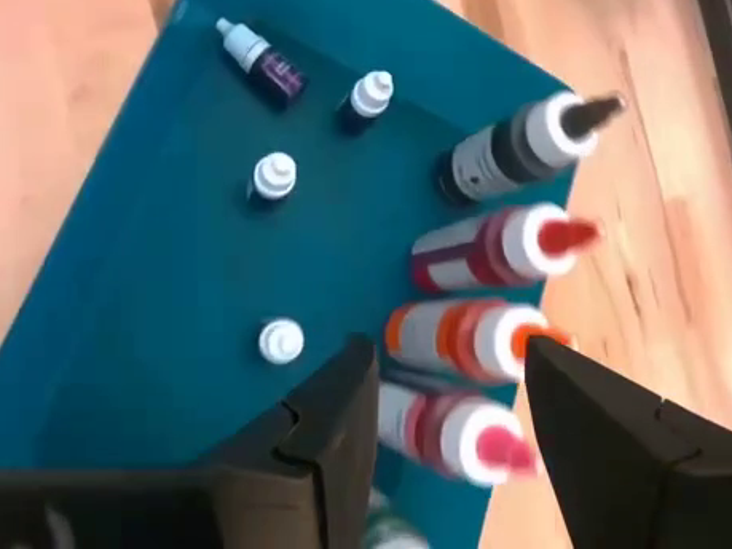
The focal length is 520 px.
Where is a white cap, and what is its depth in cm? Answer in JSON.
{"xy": [283, 332], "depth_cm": 23.6}
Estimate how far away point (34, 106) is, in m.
0.220
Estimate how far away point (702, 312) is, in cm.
37.8
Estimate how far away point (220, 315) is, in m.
0.243
